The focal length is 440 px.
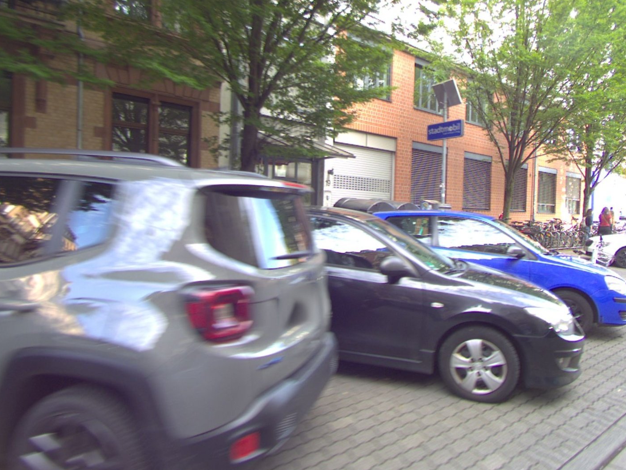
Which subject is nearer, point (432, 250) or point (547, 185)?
point (432, 250)

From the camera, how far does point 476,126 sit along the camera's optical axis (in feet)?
64.5

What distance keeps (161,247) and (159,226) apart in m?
0.10

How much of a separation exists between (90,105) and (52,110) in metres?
0.80

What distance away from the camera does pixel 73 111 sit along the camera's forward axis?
32.1ft

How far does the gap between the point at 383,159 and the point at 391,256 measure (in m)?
13.3

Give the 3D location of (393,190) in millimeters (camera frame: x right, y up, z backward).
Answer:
(3109, 1628, -16754)

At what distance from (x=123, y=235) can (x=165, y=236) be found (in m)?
0.19

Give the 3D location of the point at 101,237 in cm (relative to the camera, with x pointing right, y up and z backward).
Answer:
(-91, -1, -192)

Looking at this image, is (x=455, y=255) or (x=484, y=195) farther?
(x=484, y=195)

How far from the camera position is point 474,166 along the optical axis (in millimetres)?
22137

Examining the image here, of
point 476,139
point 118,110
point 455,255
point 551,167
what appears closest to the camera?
point 455,255

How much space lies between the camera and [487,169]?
20.6 metres

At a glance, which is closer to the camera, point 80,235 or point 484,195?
point 80,235

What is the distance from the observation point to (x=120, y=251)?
190 cm

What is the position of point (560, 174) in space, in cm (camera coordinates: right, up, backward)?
(1445, 339, -2524)

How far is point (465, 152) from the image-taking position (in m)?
19.3

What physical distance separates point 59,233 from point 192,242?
630 millimetres

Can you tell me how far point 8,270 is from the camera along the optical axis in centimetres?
201

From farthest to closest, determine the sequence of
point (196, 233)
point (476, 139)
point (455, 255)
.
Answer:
point (476, 139), point (455, 255), point (196, 233)

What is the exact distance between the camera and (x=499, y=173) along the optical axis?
21086 millimetres

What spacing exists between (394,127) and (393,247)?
13420 millimetres

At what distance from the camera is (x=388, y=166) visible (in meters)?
16.6
